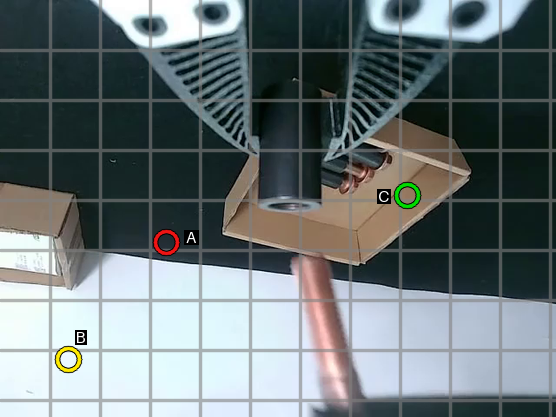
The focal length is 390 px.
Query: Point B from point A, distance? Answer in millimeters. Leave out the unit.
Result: 160
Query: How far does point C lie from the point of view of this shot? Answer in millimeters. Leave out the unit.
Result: 369
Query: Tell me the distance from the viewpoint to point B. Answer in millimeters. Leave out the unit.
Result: 420
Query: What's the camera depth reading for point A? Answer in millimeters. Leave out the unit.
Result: 478
